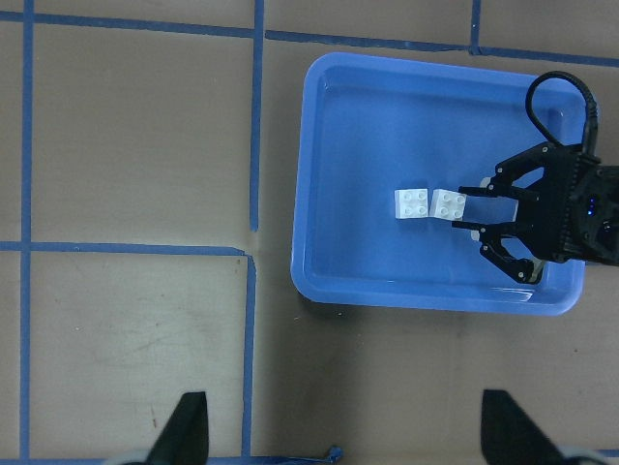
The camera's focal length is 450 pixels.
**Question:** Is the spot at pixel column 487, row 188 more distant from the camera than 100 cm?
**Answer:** nope

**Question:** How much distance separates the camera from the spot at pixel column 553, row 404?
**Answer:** 54.6 cm.

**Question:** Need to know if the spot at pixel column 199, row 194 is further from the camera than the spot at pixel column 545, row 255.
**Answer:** yep

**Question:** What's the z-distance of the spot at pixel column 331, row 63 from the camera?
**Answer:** 47.4 cm or so.

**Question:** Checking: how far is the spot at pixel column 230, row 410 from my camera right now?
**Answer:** About 51.0 cm from the camera.

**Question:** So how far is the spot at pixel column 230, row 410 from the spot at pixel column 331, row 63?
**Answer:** Around 39.8 cm.

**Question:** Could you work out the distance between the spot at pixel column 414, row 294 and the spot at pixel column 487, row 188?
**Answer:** I get 13.7 cm.

